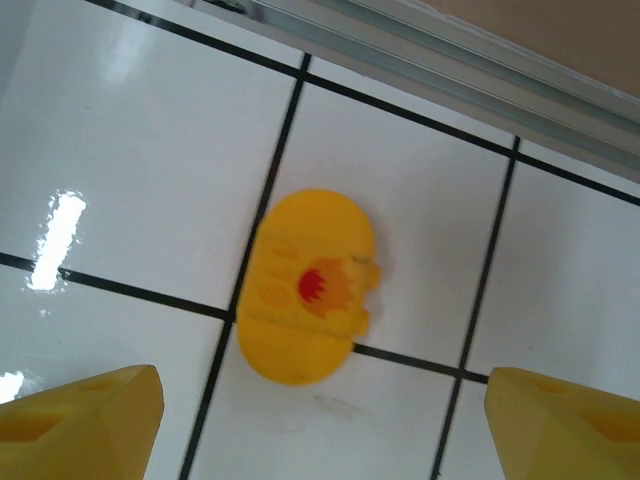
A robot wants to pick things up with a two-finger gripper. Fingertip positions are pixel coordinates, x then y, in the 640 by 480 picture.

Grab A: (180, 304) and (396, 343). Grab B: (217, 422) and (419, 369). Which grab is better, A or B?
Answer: A

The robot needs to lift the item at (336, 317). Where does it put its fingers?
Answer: [[215, 261], [385, 302]]

